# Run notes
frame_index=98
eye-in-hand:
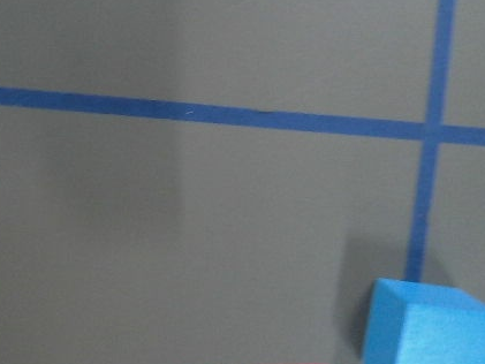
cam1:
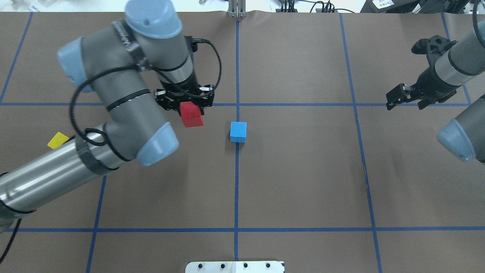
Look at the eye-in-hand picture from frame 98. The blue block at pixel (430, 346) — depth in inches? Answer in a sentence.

The distance between the lens and the blue block at pixel (430, 346) is 10.4 inches.

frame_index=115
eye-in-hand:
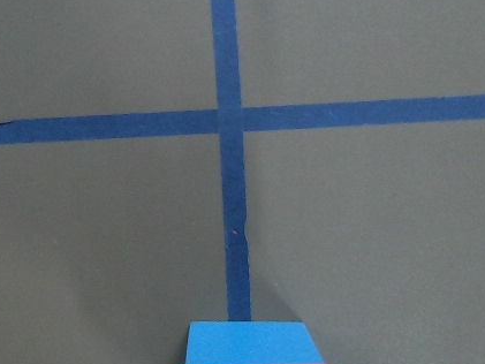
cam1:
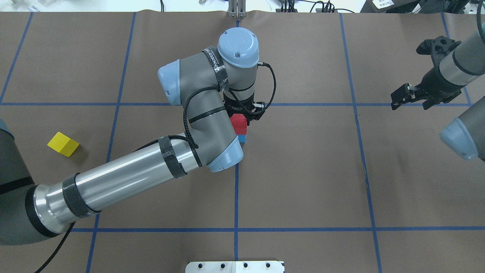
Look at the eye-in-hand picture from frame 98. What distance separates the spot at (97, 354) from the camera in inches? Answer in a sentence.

Along the camera's viewing axis, the spot at (97, 354) is 12.1 inches out.

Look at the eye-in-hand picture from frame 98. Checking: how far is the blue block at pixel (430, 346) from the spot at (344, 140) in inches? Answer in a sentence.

From the blue block at pixel (430, 346) to the spot at (344, 140) it is 4.5 inches.

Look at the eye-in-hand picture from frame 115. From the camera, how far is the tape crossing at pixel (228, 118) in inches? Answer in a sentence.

The estimated depth of the tape crossing at pixel (228, 118) from the camera is 8.7 inches.

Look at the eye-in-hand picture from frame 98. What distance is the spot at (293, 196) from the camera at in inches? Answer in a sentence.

Measured from the camera, the spot at (293, 196) is 12.0 inches away.

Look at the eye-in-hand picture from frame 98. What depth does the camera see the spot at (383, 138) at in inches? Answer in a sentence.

By my estimate, the spot at (383, 138) is 12.0 inches from the camera.

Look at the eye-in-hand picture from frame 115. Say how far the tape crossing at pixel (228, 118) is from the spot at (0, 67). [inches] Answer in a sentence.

In the real scene, the tape crossing at pixel (228, 118) and the spot at (0, 67) are separated by 3.8 inches, point to point.

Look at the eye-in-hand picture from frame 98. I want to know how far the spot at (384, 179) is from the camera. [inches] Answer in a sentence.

Measured from the camera, the spot at (384, 179) is 12.1 inches away.

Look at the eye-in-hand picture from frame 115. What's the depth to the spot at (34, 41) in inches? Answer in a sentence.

Seen from the camera, the spot at (34, 41) lies at a depth of 8.5 inches.

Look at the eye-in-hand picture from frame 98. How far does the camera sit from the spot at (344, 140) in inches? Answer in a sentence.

The depth of the spot at (344, 140) is 11.9 inches.

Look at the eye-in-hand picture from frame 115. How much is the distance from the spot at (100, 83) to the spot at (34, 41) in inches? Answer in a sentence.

The spot at (100, 83) and the spot at (34, 41) are 1.3 inches apart.

